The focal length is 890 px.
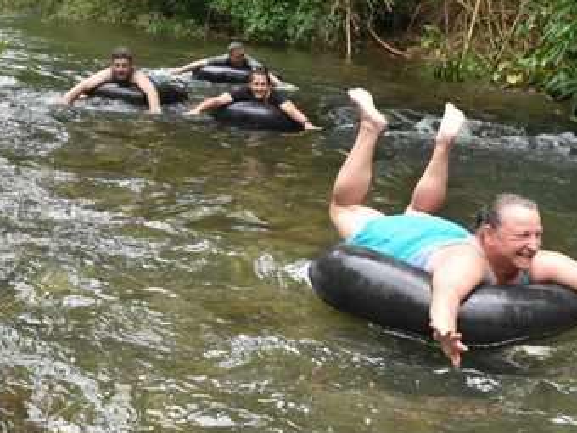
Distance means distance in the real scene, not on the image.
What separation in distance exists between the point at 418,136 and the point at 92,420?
6.49 meters

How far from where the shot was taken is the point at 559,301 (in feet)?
13.7

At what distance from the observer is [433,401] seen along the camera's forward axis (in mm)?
3683

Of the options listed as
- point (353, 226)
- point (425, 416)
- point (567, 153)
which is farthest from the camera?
point (567, 153)

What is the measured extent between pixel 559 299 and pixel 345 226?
1.44 metres

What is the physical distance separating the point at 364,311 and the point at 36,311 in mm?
1585

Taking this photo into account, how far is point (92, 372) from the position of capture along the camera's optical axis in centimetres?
369

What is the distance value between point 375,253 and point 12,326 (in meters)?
1.78

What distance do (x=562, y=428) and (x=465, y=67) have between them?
10155 millimetres

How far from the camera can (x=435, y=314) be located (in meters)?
3.87

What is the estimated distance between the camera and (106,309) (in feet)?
14.3

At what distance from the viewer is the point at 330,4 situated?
56.1 ft

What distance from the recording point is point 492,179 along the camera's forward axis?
7.53 m

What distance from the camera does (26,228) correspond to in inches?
217

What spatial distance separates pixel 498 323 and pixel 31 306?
2223 millimetres

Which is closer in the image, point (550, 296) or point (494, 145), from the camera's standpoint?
point (550, 296)

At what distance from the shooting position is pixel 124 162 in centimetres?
751

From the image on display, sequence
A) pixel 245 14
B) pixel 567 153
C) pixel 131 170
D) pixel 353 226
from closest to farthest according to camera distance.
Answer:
pixel 353 226 < pixel 131 170 < pixel 567 153 < pixel 245 14

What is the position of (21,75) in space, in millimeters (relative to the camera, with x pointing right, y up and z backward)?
(-3586, 1888, -11778)

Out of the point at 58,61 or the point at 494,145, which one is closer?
the point at 494,145

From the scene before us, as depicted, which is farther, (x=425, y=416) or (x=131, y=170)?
(x=131, y=170)

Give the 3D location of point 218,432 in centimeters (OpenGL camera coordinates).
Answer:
(-26, -80, -331)

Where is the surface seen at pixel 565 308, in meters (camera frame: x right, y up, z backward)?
(1.29, -0.42, -4.18)
